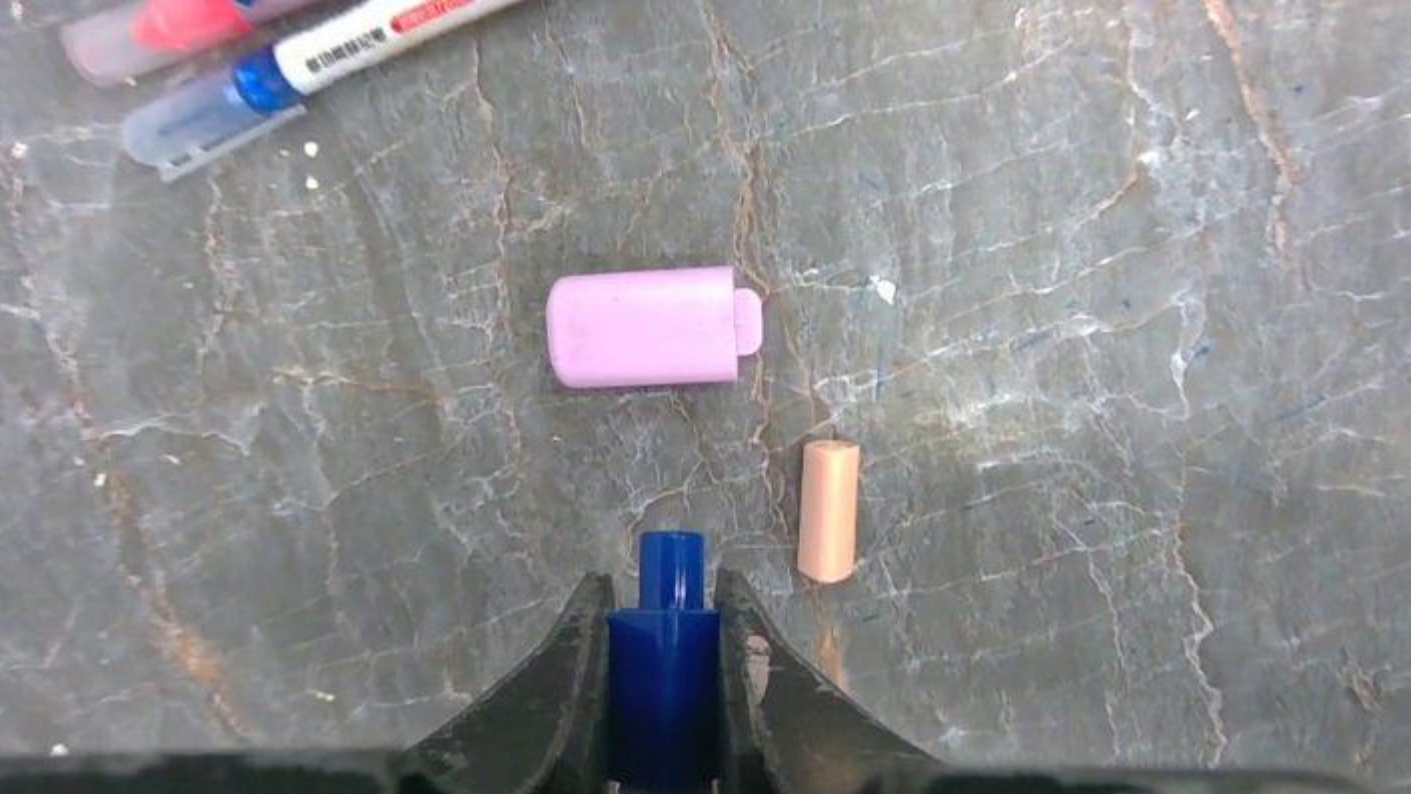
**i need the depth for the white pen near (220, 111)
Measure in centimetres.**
About 18.6 centimetres.

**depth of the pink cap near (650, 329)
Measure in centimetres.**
About 17.7 centimetres.

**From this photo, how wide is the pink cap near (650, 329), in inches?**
About 0.9 inches.

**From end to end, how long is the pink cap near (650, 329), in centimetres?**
About 4.6 centimetres.

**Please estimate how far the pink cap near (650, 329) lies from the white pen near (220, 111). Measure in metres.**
About 0.106 metres.

